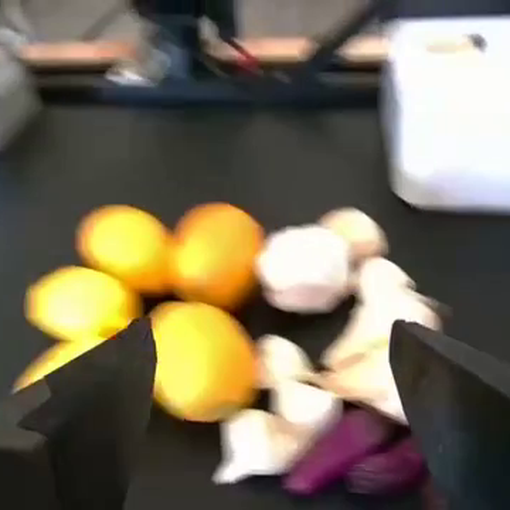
If someone slid the whitish bulb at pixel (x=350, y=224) farther out on the gripper's same side, would it move left or right as seen by the camera?
Right.
From the wrist camera's view, which side of the whitish bulb faces away from the gripper: left or right?
Right.
